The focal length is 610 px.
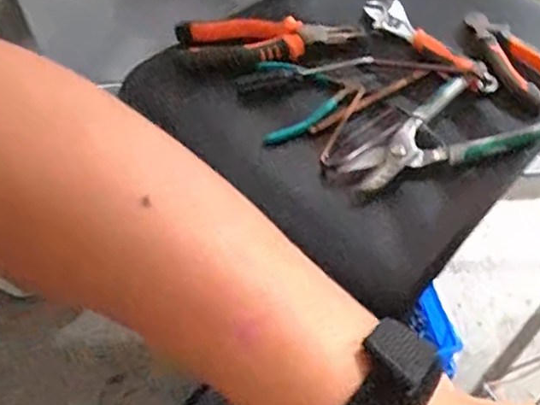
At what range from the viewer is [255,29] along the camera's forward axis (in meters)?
0.649

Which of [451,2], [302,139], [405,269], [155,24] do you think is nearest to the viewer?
[405,269]

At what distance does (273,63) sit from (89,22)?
0.353 m

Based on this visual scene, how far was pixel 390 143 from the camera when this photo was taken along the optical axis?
1.777 feet

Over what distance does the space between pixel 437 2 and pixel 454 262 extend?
43.6 cm

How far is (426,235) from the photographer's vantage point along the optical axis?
1.607 feet

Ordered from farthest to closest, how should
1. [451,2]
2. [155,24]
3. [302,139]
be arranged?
[155,24]
[451,2]
[302,139]

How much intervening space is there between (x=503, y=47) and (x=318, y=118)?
20.9 centimetres

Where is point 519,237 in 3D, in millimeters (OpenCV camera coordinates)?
(404, 56, 939)

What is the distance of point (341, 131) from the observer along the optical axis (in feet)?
1.906

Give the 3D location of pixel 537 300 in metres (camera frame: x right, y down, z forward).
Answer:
(0.421, 0.154, 0.907)

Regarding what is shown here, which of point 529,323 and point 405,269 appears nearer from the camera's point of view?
point 405,269

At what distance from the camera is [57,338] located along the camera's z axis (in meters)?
1.041

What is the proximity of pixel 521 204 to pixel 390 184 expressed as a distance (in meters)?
0.571

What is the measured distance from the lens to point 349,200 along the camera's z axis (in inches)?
20.65

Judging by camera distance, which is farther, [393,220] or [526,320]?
[526,320]

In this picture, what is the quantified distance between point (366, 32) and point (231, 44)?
146 millimetres

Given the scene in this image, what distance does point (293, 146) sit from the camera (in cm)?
58.3

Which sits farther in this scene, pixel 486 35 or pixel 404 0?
pixel 404 0

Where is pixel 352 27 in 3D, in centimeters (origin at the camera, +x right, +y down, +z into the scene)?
(9.0, -18.9, 65.0)

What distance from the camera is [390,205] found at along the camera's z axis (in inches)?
20.28

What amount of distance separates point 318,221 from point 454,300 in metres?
0.514

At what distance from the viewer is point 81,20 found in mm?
871
